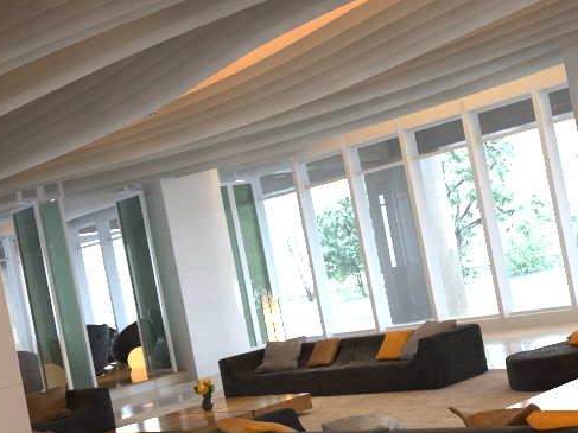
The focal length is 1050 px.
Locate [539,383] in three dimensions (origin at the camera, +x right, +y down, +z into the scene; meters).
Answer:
(2.33, 1.56, 9.61)

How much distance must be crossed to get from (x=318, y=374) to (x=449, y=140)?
19.5ft

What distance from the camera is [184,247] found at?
18.5 meters

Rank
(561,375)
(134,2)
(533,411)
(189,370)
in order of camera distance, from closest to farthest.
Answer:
1. (533,411)
2. (134,2)
3. (561,375)
4. (189,370)

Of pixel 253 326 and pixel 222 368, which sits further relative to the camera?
pixel 253 326

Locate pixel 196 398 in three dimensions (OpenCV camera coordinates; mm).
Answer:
(-1318, 2605, 15191)

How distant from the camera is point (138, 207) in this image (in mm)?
18647

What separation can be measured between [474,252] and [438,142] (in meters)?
1.89

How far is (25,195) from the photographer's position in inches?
719

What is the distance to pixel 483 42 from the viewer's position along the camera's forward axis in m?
11.8

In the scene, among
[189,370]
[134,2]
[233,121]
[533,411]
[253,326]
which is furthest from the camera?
[253,326]

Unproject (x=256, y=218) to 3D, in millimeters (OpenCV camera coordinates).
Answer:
(-602, 49, 20319)

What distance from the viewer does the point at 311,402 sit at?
11.3 metres

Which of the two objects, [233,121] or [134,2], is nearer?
[134,2]

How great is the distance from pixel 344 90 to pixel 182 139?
8.05ft

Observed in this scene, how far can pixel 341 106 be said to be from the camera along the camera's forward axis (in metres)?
13.6

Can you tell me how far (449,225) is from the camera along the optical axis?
17.2 meters

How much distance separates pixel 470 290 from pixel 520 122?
2909mm

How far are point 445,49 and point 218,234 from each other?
791 centimetres

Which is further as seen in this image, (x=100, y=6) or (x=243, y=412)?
(x=243, y=412)

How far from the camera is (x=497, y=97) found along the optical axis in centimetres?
1593

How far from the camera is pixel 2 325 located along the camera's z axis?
5.86 m

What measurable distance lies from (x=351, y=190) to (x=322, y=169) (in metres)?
1.03
